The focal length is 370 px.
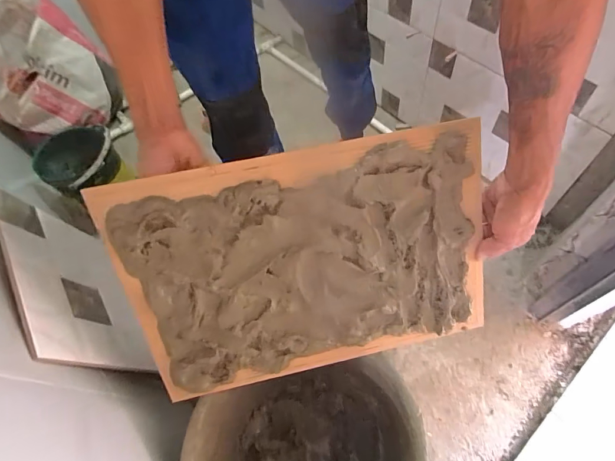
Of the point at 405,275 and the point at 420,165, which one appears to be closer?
the point at 420,165

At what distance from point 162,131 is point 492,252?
42.7 centimetres

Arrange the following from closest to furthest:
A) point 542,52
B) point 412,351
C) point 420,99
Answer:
point 542,52
point 412,351
point 420,99

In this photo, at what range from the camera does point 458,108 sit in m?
0.958

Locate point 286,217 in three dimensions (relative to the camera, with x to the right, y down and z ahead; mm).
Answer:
(-22, -15, 427)

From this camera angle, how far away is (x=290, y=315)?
0.475 metres

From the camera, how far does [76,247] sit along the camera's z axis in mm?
680

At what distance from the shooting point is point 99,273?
687 mm

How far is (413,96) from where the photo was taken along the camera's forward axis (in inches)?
42.25

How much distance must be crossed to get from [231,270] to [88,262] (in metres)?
0.375

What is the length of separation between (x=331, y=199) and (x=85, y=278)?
0.479 m

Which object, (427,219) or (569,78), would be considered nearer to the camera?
(569,78)

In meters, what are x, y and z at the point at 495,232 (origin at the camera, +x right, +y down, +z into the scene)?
(0.233, 0.002, 0.430)

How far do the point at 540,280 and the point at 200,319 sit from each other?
2.480 feet

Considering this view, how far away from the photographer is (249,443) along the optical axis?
2.110 feet

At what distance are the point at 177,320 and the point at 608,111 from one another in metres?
0.813

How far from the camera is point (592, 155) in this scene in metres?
0.726

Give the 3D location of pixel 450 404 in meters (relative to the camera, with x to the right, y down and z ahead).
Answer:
(0.307, 0.373, 0.755)

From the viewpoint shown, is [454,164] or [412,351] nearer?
[454,164]

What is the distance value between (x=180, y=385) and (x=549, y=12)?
0.558 meters

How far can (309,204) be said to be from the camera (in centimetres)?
42.9

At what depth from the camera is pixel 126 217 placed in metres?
0.412

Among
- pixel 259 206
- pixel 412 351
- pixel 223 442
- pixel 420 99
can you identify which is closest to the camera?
pixel 259 206
